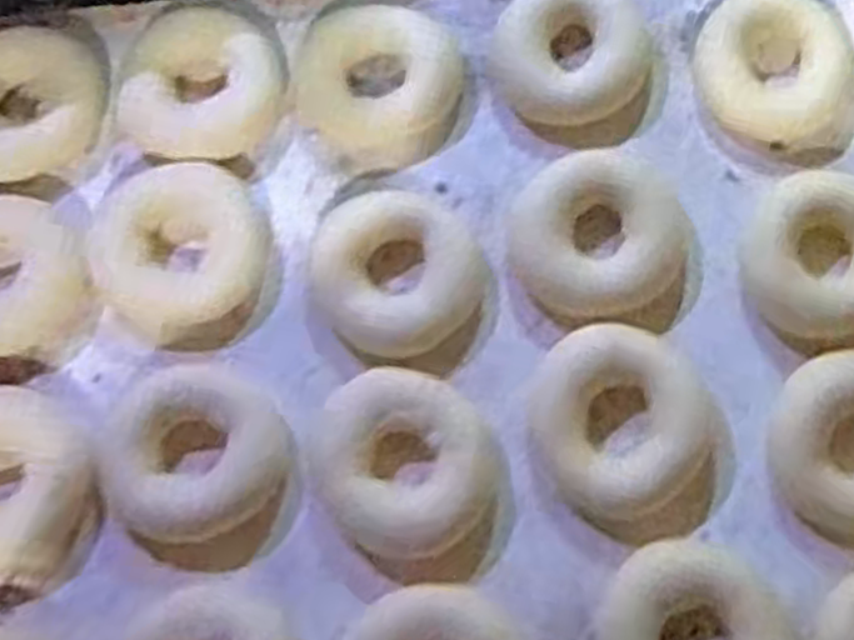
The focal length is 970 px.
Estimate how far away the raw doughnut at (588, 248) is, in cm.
50.0
